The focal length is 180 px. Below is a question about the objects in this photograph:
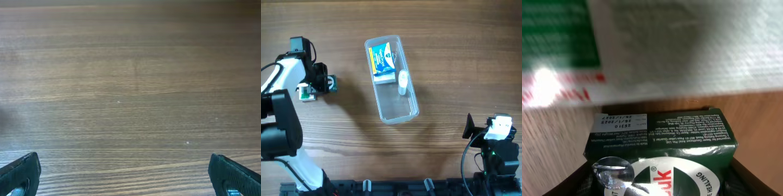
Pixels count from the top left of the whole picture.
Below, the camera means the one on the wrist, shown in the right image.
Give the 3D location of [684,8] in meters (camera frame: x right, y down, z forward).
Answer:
(0.008, -0.023, 0.044)

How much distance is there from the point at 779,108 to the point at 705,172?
0.072m

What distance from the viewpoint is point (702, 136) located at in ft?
0.224

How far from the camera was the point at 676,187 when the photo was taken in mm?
72

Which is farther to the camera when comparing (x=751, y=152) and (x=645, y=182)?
(x=751, y=152)

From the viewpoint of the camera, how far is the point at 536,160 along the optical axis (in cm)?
10.6

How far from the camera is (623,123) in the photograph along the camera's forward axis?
0.076 m

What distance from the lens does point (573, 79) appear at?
5.3 cm

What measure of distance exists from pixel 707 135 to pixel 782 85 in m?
0.033

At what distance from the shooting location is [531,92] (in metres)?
0.055

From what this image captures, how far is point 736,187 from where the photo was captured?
0.196 ft

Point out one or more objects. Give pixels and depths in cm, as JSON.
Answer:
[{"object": "dark green box", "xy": [660, 140], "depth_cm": 6.7}]

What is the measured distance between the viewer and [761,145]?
0.401ft

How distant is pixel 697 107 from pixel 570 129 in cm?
7.0

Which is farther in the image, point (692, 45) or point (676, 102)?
point (676, 102)

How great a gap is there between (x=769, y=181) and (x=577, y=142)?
166mm

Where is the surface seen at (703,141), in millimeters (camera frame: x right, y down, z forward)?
(19, 17, 66)

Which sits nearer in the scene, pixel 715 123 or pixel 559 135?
pixel 715 123
